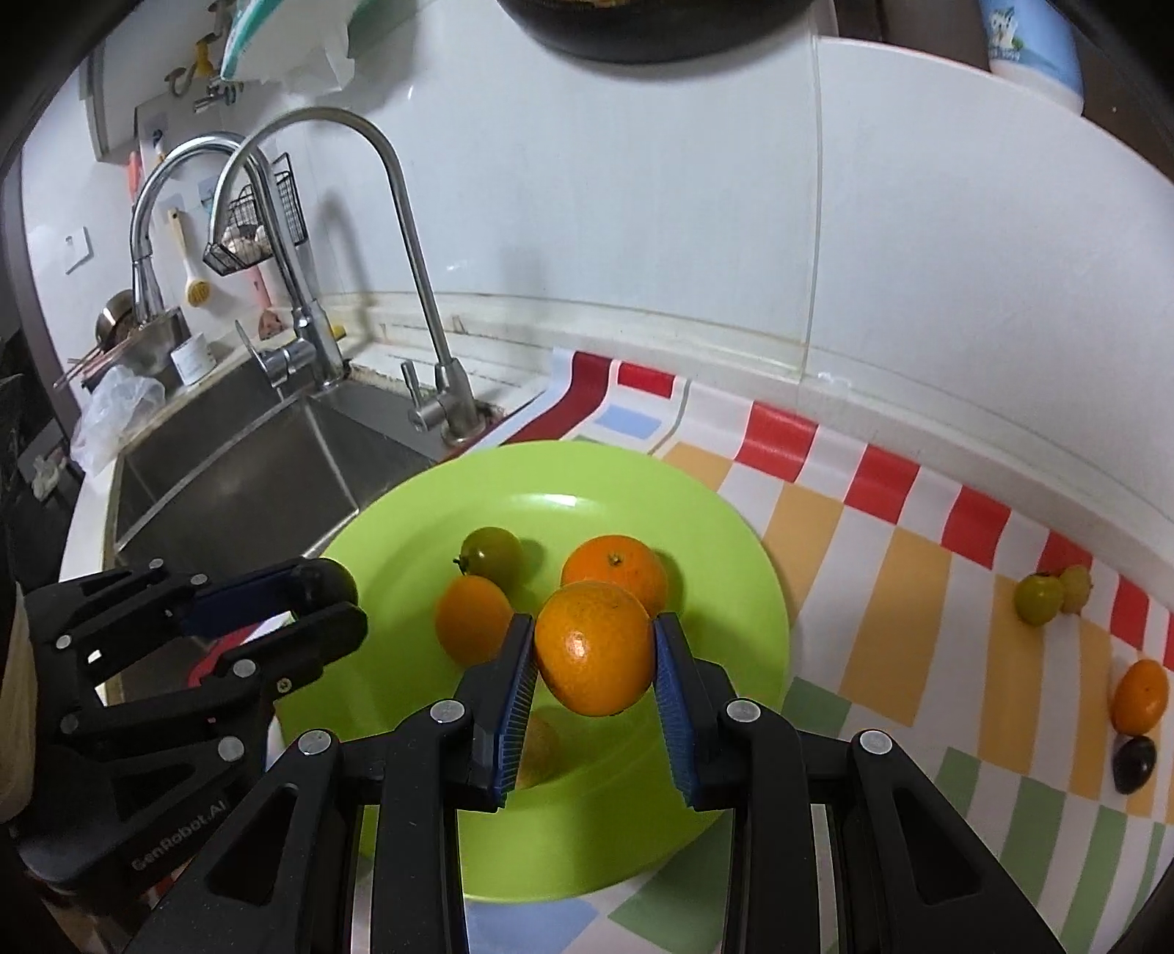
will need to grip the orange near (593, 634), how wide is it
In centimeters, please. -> I'd put it at 2.9 centimeters.
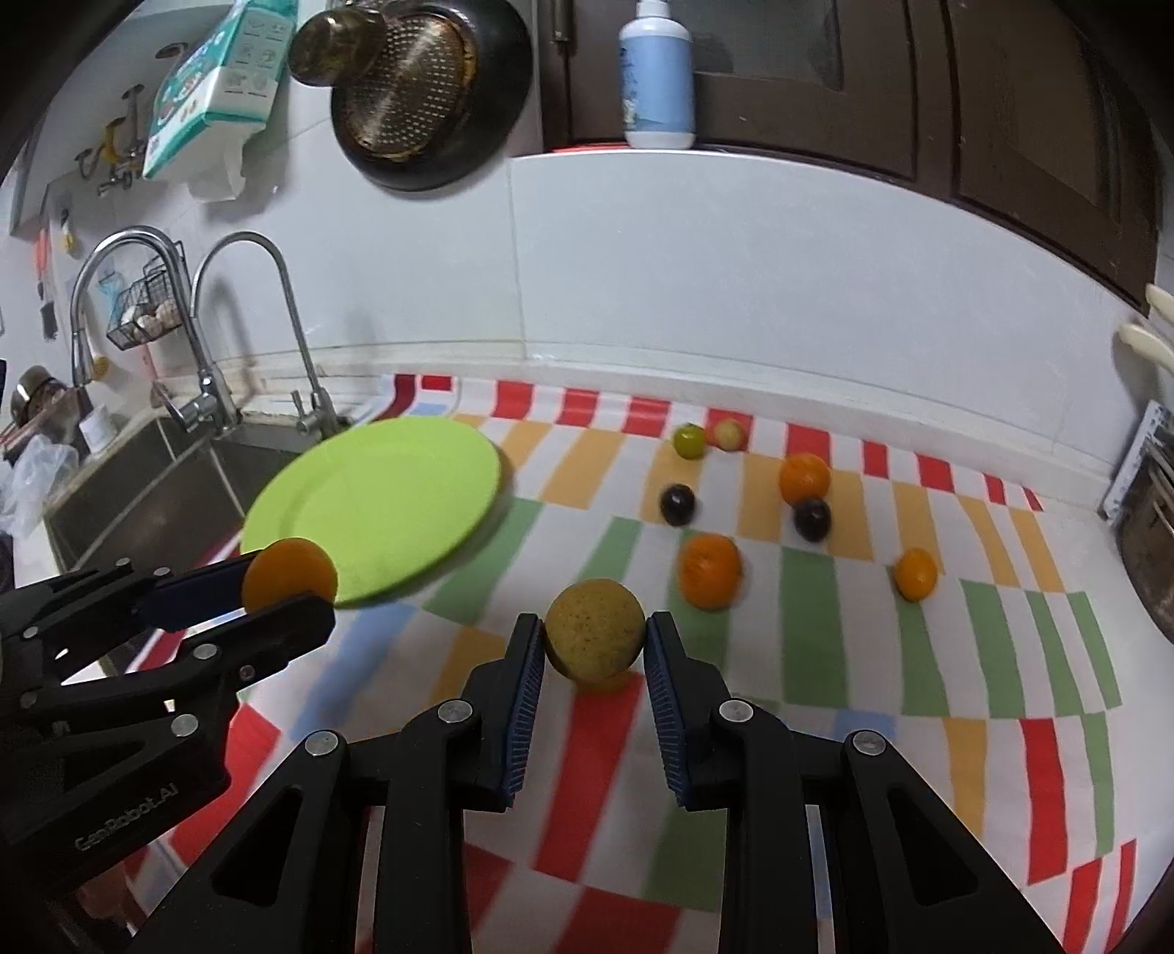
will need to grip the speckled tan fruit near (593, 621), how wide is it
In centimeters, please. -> I'd put it at 2.5 centimeters.
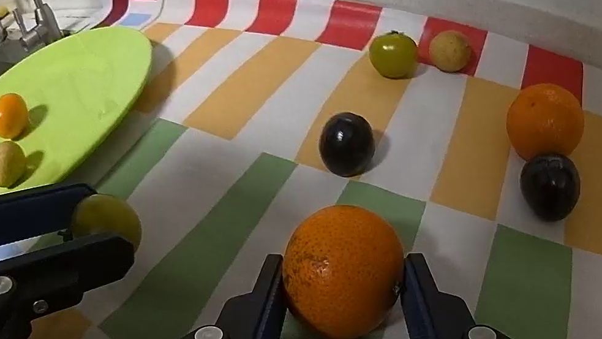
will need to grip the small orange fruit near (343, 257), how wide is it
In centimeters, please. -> I'd put it at 3.5 centimeters.
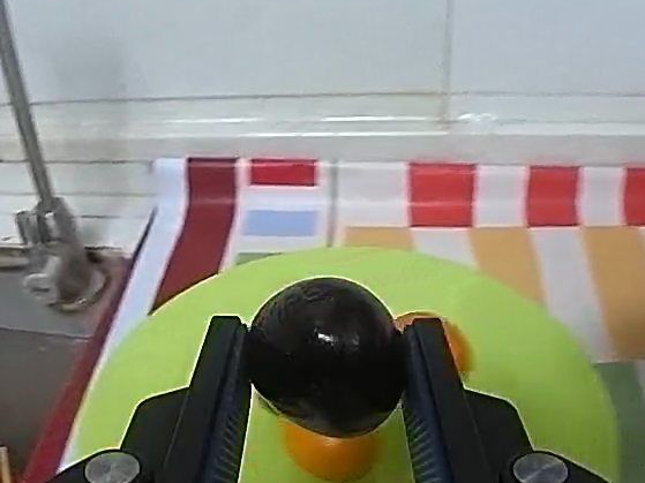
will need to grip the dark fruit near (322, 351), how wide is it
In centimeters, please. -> I'd put it at 2.8 centimeters.
